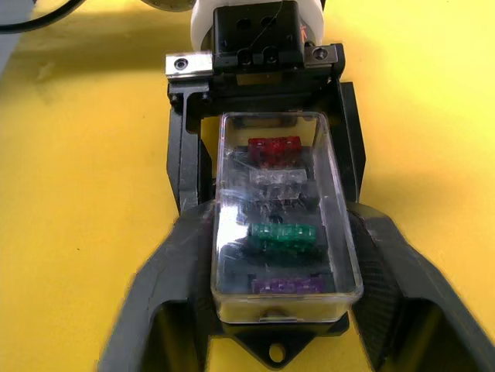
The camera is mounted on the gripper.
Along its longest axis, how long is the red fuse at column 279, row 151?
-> 2 centimeters
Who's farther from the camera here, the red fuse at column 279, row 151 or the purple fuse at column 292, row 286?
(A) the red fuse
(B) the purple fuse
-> A
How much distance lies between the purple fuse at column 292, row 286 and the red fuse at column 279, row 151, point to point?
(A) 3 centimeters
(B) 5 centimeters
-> B
